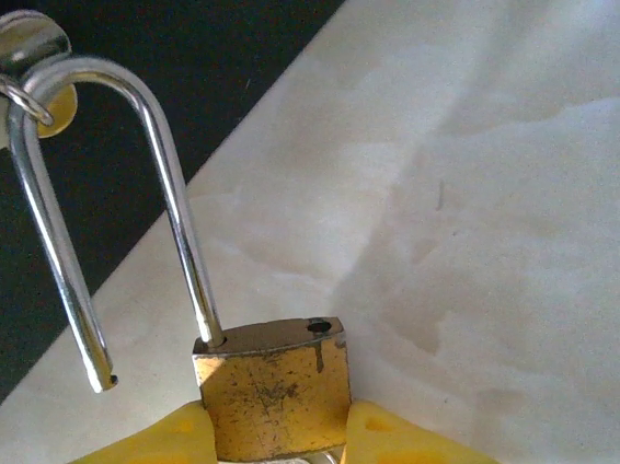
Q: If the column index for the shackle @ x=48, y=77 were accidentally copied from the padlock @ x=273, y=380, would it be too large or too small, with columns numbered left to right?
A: too large
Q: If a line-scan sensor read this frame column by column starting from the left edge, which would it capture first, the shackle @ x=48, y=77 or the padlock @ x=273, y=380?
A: the shackle
